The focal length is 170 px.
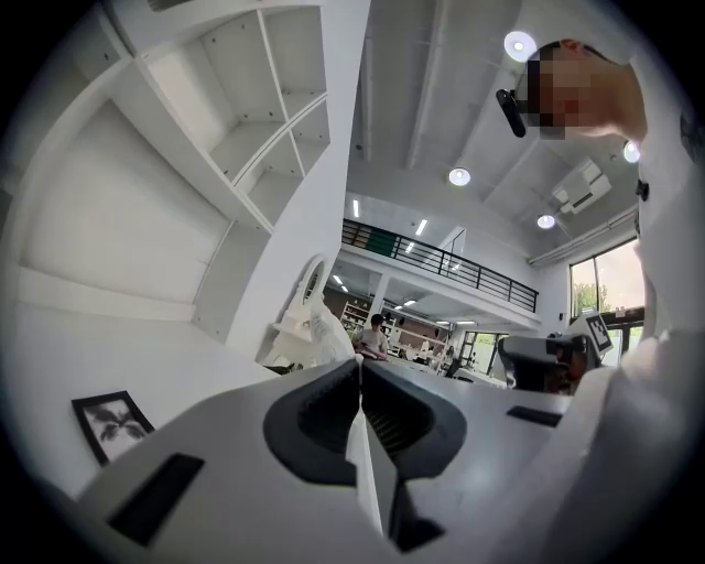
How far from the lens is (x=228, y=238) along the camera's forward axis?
0.641 meters

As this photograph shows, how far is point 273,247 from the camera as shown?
1.038 metres

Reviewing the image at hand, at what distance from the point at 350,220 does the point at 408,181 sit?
7.830ft

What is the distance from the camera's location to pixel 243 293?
599 millimetres

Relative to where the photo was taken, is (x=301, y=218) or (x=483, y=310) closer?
(x=301, y=218)

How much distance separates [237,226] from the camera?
25.69 inches

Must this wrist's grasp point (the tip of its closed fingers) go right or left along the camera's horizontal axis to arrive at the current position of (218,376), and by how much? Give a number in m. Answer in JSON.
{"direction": "left", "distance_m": 0.408}

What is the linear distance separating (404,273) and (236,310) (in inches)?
163.56

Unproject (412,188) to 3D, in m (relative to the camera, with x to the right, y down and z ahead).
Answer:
(1.847, -2.965, 4.818)

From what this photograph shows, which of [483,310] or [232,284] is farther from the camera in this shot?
[483,310]

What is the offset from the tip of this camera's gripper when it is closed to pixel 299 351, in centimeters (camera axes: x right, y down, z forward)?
(-47.2, 53.9, 116.4)

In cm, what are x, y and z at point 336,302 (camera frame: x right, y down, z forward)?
(-77.6, 90.8, 681.4)

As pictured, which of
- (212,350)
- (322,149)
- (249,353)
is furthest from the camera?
(249,353)

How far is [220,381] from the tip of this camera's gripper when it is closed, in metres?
0.509

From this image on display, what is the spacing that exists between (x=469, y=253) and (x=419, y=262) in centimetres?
184.8

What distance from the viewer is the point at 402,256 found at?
4.516m

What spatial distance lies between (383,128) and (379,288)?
4702 millimetres

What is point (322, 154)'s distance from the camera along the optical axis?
748 millimetres

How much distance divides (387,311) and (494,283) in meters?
3.407

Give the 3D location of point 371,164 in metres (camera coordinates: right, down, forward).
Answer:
(0.570, -4.016, 5.057)

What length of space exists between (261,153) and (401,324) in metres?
5.057

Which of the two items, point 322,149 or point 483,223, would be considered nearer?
point 322,149

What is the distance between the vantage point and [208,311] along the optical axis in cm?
57.5

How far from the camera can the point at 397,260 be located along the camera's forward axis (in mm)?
4339

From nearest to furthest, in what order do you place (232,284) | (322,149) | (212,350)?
(212,350)
(232,284)
(322,149)

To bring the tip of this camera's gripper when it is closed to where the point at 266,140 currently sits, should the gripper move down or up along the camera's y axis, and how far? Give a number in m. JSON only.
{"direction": "up", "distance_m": 0.501}

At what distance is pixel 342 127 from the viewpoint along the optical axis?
1.194m
